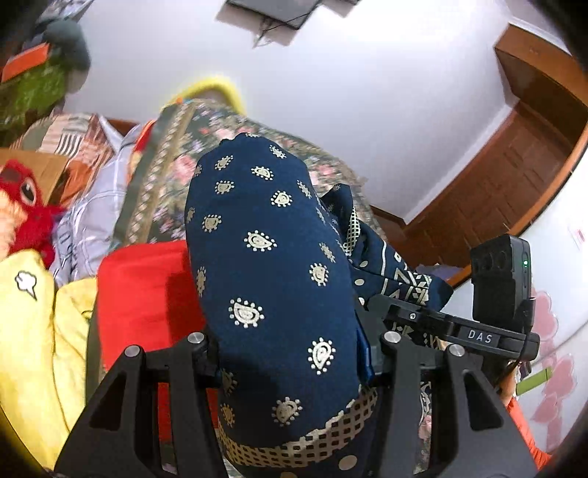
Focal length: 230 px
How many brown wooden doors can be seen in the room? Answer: One door
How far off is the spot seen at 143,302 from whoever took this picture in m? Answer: 0.207 m or so.
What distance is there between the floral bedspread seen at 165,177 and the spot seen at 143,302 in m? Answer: roughly 0.228 m
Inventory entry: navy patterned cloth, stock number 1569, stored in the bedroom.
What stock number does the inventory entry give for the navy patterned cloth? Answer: Stock number 1569
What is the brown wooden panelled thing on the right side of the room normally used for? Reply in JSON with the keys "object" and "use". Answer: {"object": "door", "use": "closing off or giving access to a room"}
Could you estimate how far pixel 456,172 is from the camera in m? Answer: Roughly 1.730 m from the viewpoint.
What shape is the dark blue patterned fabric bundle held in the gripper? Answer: It is a rounded, elongated bundle that bulges upward like an egg.
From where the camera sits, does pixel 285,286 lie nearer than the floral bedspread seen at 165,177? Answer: Yes.
